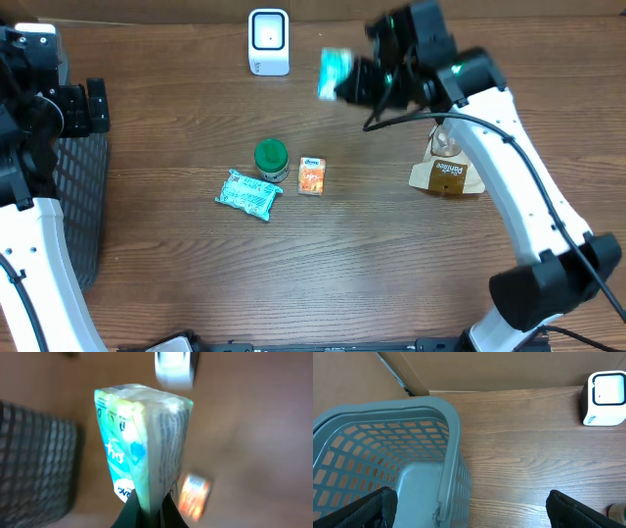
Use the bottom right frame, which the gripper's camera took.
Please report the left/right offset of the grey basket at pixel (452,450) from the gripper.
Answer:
Something like 0.8 inches left.
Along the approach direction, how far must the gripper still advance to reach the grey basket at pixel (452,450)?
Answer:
Something like 4.2 inches.
